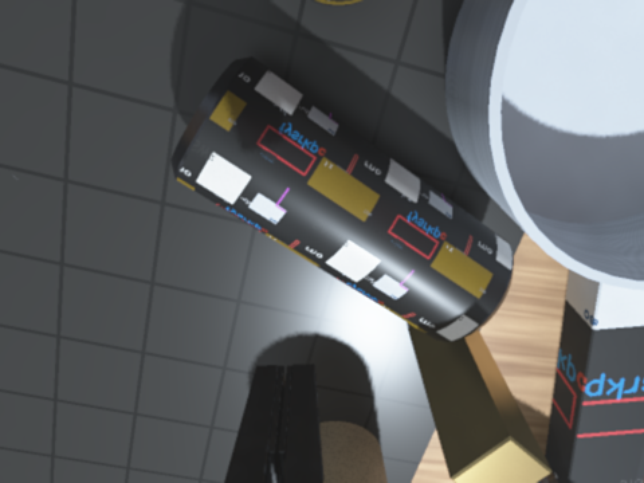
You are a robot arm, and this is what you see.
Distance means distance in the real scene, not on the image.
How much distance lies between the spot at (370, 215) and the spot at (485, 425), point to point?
about 3.3 in
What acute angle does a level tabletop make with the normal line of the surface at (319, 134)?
about 38°
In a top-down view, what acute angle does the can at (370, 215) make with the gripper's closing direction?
about 36°
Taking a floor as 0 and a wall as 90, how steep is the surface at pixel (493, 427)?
about 90°
